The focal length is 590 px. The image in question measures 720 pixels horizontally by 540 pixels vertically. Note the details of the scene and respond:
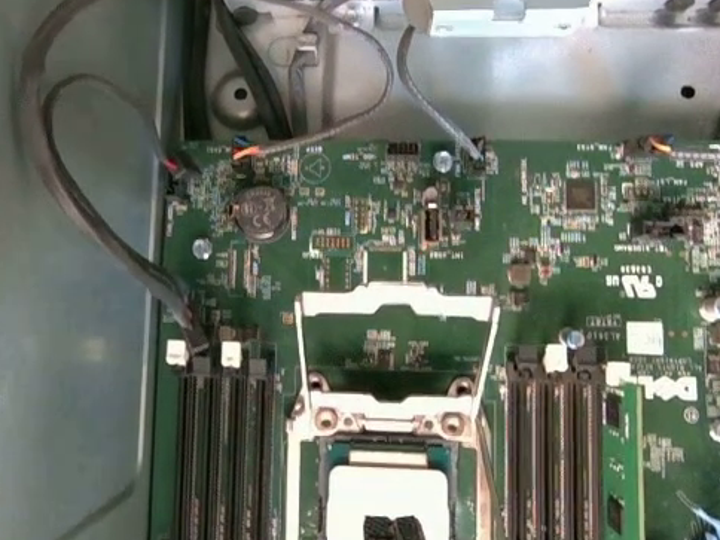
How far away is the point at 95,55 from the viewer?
0.174m

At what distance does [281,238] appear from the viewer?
0.232 m

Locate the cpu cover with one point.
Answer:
[397, 299]

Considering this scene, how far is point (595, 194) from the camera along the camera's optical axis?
9.10 inches

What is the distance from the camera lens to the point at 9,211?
134 mm

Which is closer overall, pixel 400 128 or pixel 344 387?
pixel 344 387

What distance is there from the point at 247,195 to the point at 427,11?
10.2cm

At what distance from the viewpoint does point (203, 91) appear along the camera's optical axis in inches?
9.93

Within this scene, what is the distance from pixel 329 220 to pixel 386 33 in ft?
0.290

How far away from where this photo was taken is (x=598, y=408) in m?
0.218

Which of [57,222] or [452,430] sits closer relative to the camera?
[57,222]

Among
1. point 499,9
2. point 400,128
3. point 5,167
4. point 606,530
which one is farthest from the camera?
point 400,128

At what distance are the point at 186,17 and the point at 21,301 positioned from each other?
163 millimetres

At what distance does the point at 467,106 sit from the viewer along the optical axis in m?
0.250

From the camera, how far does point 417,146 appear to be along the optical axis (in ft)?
0.752

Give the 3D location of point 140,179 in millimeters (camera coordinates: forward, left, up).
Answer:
(213, 81, 34)

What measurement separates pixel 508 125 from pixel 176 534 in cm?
20.9

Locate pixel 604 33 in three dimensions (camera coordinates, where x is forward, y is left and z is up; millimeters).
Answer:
(251, -102, 99)
